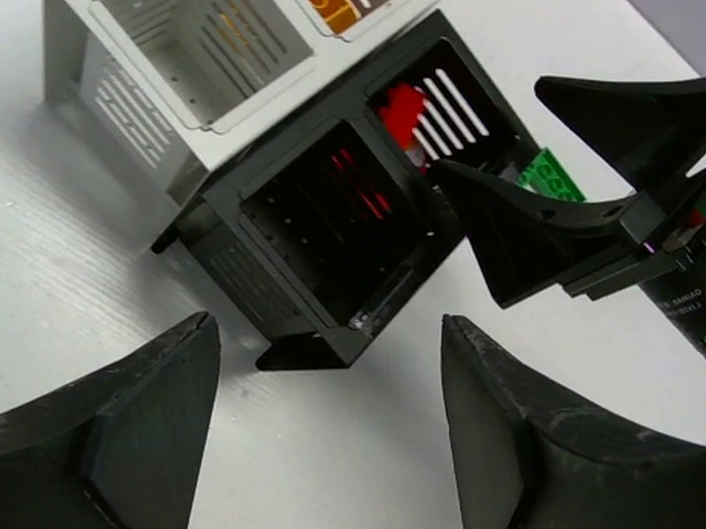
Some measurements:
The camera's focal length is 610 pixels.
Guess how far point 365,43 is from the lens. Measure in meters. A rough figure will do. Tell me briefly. Point 365,43 appears at a camera distance of 0.32 meters.
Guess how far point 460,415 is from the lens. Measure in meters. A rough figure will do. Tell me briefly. Point 460,415 appears at a camera distance of 0.12 meters.
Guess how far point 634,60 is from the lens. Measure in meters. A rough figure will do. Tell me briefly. Point 634,60 appears at a camera distance of 0.64 meters.
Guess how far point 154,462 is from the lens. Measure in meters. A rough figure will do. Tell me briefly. Point 154,462 appears at a camera distance of 0.10 meters.
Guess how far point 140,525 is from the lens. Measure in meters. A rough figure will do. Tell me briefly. Point 140,525 appears at a camera distance of 0.10 meters.
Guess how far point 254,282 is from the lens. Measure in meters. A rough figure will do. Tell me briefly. Point 254,282 appears at a camera distance of 0.32 meters.
